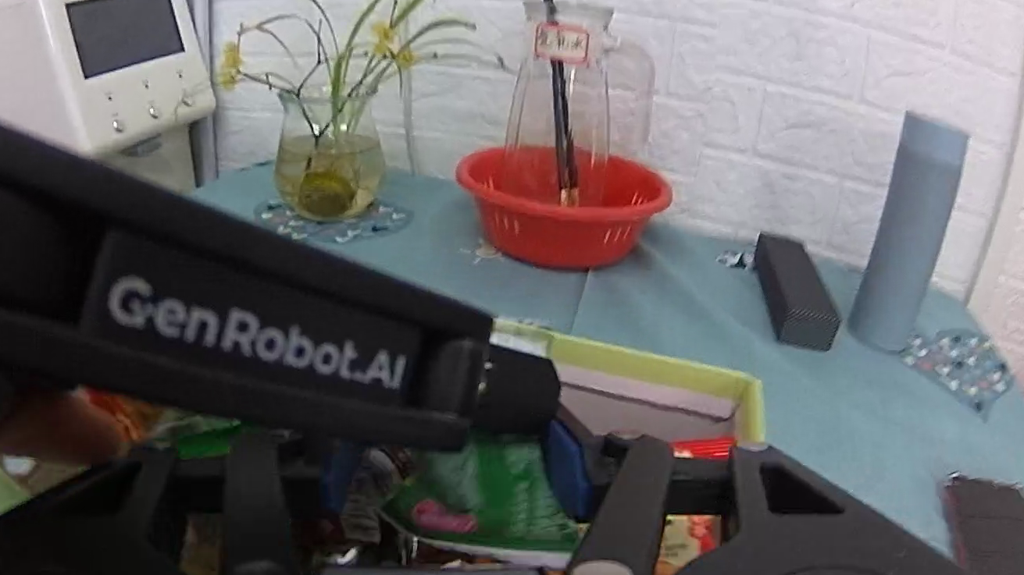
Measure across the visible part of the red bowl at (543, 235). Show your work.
True size ≈ 14.0 cm
Opposite edges: (475, 204), (650, 217)
Apparent size = √((650 − 475)² + (217 − 204)²) = 175 px
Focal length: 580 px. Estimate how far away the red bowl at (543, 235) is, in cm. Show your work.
Depth = focal length × true size / apparent size = 580 × 14.0 / 175 = 46.4 cm
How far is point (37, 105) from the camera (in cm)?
55.0
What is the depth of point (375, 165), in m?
0.553
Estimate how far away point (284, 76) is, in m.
0.683
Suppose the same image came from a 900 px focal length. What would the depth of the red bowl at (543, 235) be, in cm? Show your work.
Depth = focal length × true size / apparent size = 900 × 14.0 / 175 = 72.0 cm
